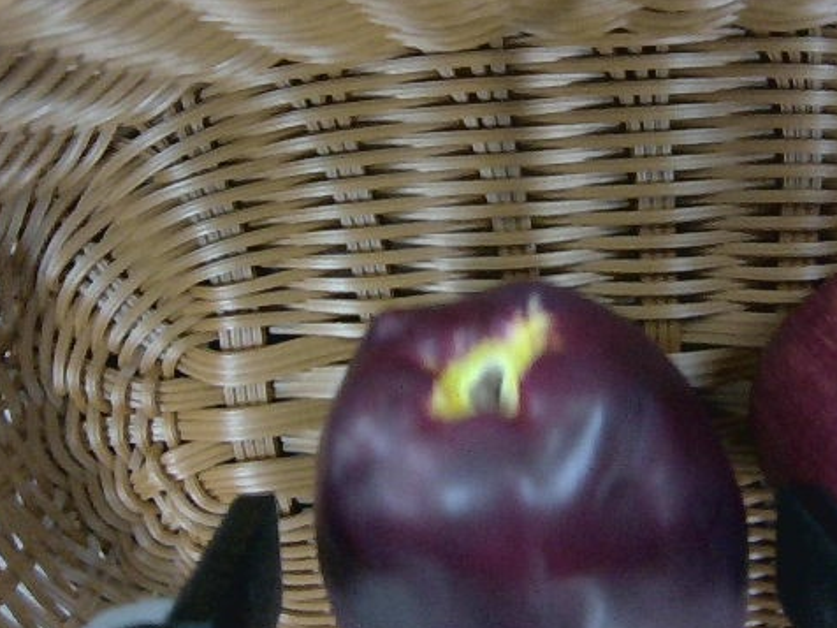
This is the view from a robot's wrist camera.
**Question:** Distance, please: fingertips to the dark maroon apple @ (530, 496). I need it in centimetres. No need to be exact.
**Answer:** about 3 cm

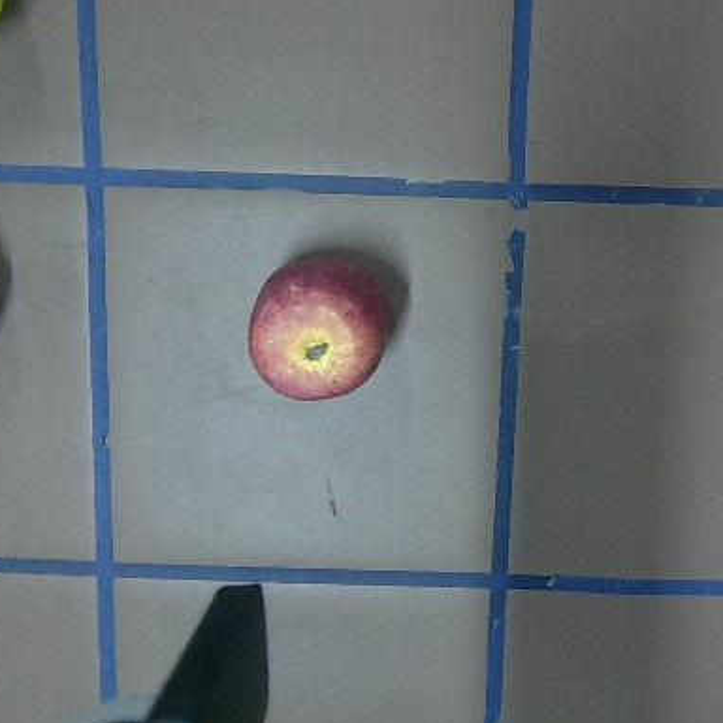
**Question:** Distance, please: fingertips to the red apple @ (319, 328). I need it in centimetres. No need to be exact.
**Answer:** about 30 cm

